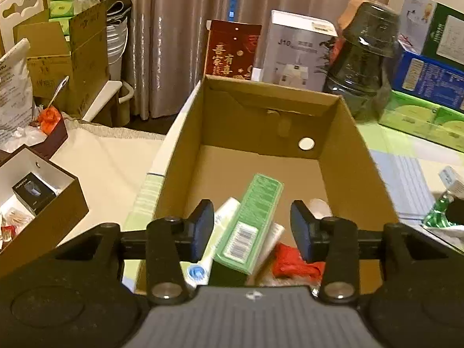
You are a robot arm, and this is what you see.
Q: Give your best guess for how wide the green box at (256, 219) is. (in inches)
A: About 1.3 in across.
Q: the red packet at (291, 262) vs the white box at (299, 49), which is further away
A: The white box, I'd say.
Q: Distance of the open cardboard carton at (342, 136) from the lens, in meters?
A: Close to 0.406 m.
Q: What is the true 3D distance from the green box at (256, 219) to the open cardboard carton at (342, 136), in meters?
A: About 0.217 m apart.
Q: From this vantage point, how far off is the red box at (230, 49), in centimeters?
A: The camera is 57.0 cm from the red box at (230, 49).
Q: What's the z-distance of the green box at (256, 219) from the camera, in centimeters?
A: The green box at (256, 219) sits about 24.2 cm away.
